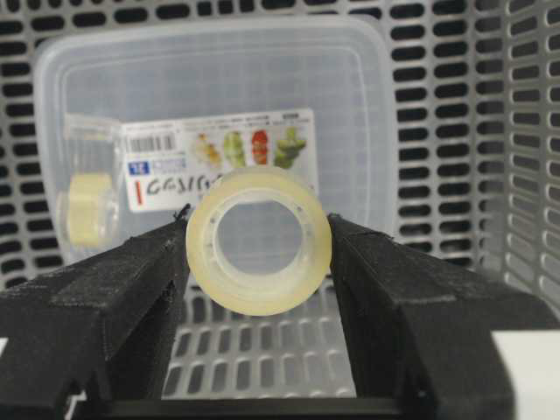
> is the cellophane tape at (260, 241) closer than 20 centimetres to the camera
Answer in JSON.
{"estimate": false}
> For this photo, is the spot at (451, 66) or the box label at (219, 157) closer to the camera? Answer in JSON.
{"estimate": "box label at (219, 157)"}
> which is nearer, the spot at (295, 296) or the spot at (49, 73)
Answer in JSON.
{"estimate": "spot at (295, 296)"}
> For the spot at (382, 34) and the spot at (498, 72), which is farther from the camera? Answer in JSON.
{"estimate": "spot at (498, 72)"}
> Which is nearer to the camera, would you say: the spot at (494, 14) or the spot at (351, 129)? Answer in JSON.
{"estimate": "spot at (351, 129)"}
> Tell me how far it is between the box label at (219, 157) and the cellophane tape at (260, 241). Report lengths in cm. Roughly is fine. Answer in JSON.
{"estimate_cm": 6}
